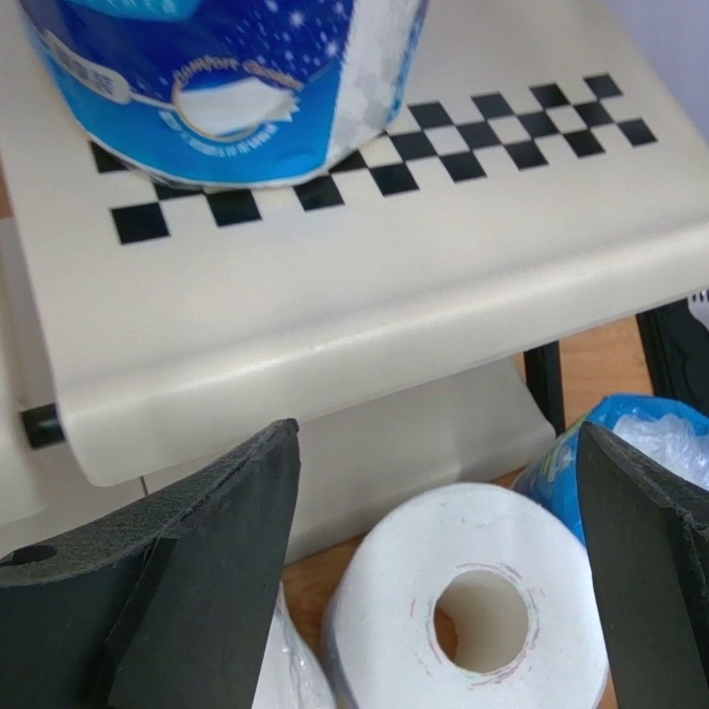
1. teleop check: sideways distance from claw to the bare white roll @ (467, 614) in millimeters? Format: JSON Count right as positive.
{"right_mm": 12}
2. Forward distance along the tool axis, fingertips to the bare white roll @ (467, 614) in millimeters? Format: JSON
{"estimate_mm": 12}
